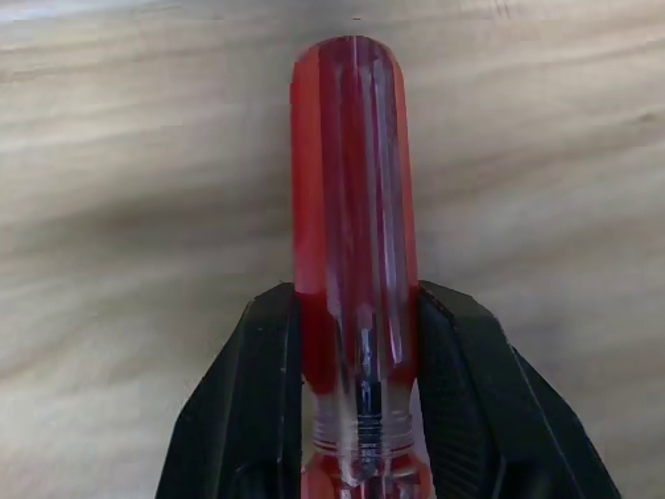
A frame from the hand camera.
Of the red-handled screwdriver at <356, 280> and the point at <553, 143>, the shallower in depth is the red-handled screwdriver at <356, 280>.
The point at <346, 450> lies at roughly 89 mm from the camera.
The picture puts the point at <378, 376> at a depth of 89 mm.
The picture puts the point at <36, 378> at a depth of 101 mm.
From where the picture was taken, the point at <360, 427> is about 89 mm away.
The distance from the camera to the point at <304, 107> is 100 mm.
